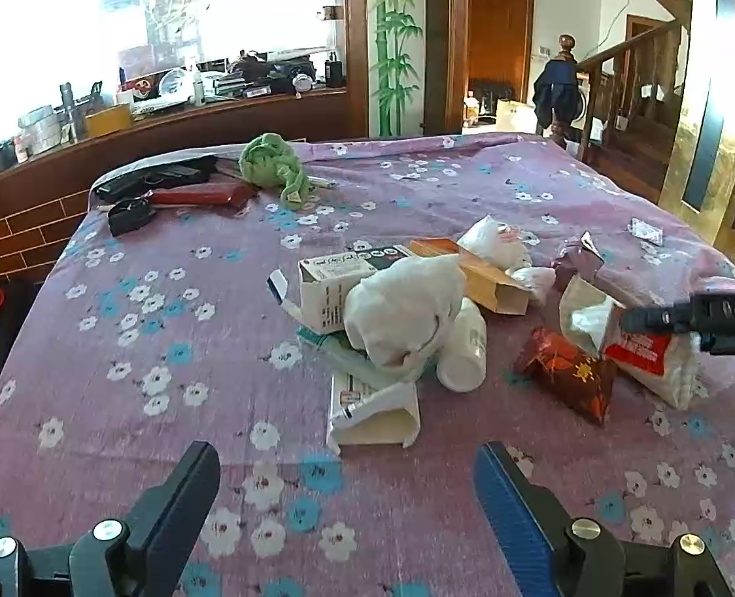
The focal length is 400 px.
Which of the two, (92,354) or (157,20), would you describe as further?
(157,20)

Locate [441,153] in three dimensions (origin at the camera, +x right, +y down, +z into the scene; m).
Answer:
(0.131, -0.258, 0.676)

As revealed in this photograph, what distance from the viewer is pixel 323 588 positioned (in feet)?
0.493

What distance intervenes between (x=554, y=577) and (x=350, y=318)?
168 millimetres

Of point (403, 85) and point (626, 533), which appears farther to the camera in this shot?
point (403, 85)

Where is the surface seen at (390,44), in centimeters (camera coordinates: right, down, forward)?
(6.9, -67.9, 91.7)

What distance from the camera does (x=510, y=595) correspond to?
14.4 cm

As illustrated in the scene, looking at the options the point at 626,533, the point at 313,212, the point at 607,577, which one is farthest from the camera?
the point at 313,212

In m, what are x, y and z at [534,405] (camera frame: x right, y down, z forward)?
(0.110, 0.067, 0.240)

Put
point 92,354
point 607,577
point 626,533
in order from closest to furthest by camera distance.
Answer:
point 607,577, point 626,533, point 92,354

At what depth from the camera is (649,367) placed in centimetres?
24.1

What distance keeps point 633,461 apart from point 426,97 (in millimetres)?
1048

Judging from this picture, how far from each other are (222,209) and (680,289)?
1.830ft

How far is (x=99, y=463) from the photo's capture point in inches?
7.56

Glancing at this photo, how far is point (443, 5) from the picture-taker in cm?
80.2

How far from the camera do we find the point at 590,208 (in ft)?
1.604

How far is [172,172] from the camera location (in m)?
0.534

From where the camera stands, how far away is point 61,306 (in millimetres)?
318

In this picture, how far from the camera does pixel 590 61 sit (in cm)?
225.8

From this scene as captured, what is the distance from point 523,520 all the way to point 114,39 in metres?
1.130

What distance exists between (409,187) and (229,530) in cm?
47.1

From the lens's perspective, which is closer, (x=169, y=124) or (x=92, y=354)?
(x=92, y=354)

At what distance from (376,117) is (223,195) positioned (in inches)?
27.79
